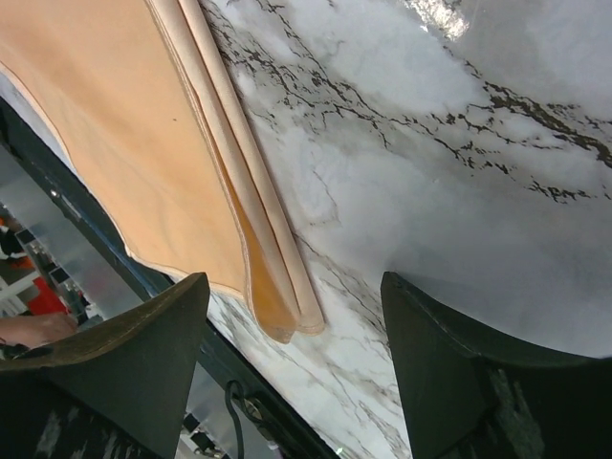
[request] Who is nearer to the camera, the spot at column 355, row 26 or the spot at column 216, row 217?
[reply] spot at column 355, row 26
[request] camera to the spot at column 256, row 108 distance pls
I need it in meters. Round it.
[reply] 0.14
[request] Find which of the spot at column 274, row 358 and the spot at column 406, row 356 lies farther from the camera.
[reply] spot at column 274, row 358
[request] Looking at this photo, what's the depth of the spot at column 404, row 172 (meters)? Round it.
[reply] 0.12
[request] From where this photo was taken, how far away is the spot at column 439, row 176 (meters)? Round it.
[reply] 0.11
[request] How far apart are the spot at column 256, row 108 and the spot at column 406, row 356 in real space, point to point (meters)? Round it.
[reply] 0.10
